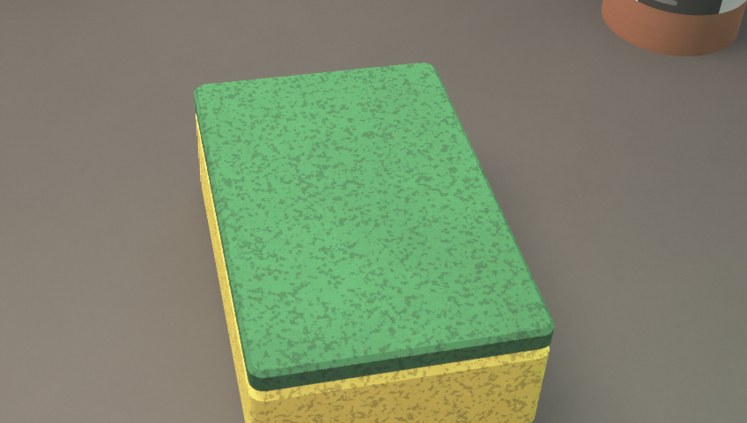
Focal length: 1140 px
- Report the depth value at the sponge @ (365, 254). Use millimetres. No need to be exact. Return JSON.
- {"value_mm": 240}
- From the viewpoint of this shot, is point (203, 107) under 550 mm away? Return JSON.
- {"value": true}
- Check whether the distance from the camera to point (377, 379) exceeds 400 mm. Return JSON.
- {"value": false}
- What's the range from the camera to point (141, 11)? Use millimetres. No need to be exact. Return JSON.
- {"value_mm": 363}
